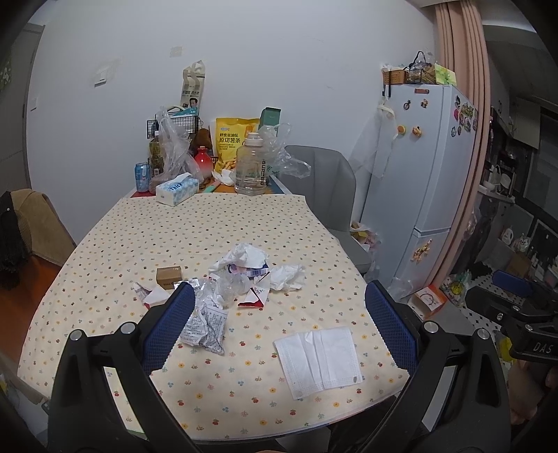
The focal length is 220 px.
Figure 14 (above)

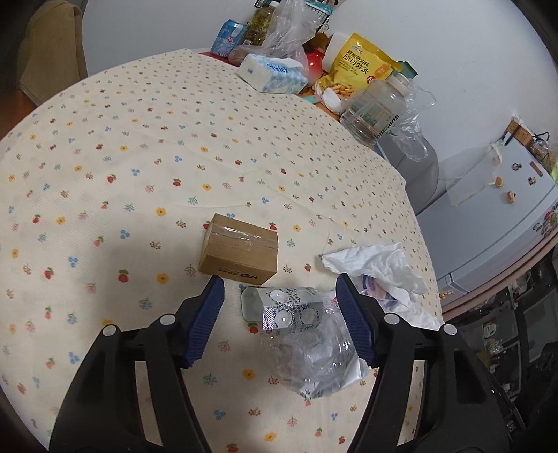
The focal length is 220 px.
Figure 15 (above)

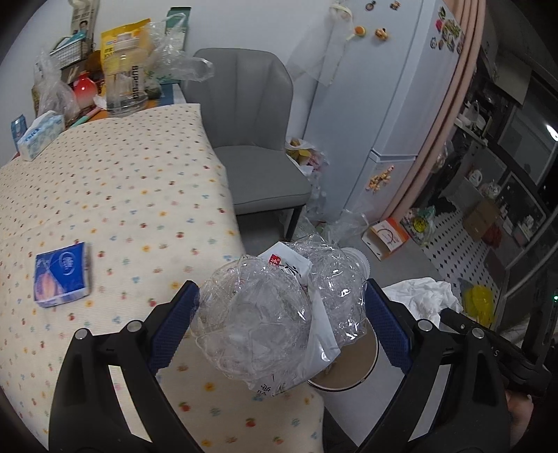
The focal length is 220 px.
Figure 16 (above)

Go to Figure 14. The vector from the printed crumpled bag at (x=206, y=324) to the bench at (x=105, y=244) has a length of 0.394 m.
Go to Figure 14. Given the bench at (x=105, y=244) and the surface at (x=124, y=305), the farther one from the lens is the bench at (x=105, y=244).
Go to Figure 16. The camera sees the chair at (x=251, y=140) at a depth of 0.957 m.
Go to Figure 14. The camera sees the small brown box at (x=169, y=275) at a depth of 0.329 m.
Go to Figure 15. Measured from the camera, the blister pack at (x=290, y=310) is 0.117 m away.
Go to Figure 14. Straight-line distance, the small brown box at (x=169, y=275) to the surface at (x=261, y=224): 0.308 m.
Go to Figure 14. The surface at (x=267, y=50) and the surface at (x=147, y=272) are 1.223 m apart.
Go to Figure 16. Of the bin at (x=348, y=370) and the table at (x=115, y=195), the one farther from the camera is the bin.
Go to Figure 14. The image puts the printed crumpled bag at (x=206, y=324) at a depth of 0.228 m.
